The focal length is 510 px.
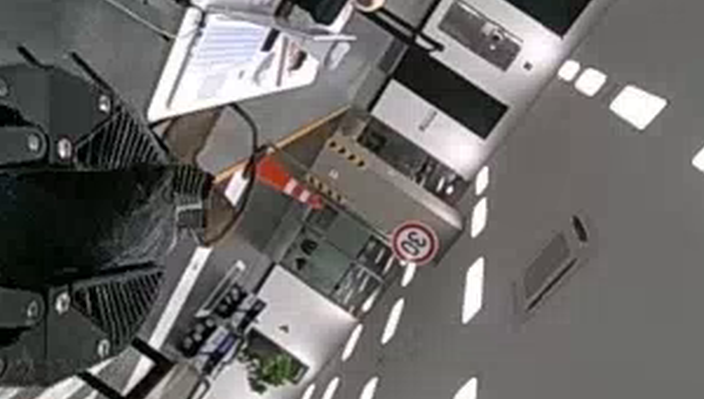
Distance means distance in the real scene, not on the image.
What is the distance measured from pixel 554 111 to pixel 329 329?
20.157 feet

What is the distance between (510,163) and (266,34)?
24.139 ft

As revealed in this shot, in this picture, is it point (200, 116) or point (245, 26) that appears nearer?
point (245, 26)

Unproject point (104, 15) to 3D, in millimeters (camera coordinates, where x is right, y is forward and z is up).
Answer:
(-913, 1854, 680)

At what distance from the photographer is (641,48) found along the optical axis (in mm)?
5880

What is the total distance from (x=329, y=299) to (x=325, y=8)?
393.12 inches

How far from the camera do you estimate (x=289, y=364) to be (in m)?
10.092

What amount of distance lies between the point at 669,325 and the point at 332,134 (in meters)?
6.450

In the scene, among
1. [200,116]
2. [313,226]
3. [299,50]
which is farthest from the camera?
[313,226]

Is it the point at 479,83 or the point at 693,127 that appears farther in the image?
the point at 479,83

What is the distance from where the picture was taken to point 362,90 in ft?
30.164

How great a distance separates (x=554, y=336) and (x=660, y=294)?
2.839 feet

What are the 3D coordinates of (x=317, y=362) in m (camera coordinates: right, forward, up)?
(-0.735, 10.656, -3.488)

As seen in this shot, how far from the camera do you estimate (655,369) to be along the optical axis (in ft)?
7.723

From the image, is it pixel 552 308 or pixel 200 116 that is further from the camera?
pixel 552 308

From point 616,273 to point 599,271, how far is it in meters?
0.197

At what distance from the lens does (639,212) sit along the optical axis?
3.481m

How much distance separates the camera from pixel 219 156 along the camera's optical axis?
14.203ft

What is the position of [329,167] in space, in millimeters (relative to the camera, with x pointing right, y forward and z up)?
(-373, 8274, 507)

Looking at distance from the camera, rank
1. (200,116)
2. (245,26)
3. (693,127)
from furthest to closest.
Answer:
(693,127) → (200,116) → (245,26)

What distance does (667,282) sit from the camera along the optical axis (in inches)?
106.61

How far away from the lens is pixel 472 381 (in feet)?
13.519

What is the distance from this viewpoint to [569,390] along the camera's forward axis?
9.378ft
